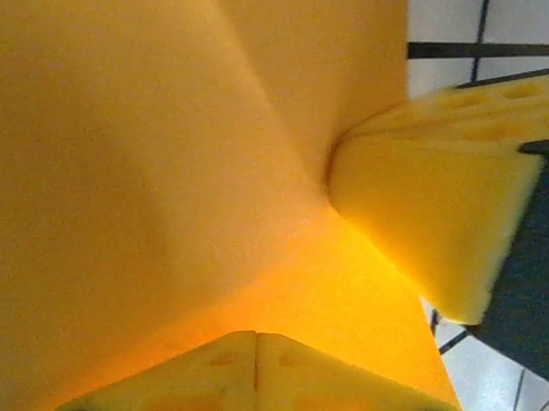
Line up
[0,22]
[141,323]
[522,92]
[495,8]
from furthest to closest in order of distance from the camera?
1. [495,8]
2. [522,92]
3. [141,323]
4. [0,22]

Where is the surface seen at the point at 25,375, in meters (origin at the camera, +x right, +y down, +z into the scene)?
(-0.037, 0.025, 0.075)

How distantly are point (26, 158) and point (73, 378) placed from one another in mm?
37

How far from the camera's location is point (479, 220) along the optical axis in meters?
0.087

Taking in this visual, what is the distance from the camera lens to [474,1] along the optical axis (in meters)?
0.132

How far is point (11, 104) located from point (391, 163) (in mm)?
66

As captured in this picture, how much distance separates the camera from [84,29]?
0.066m

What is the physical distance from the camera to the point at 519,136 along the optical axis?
3.59 inches

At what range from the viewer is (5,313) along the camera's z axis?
0.070 m

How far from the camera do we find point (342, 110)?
0.107m

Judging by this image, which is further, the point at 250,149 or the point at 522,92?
the point at 522,92

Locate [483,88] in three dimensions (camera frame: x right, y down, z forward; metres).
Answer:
(0.048, -0.027, 0.119)

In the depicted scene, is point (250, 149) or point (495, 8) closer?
point (250, 149)

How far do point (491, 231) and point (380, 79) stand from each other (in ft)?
0.144

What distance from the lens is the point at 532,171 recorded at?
0.081 metres

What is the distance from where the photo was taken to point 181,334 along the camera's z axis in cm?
9.4

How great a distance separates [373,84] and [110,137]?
0.063 m

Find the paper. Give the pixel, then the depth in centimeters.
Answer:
(132, 91), 7.3 centimeters
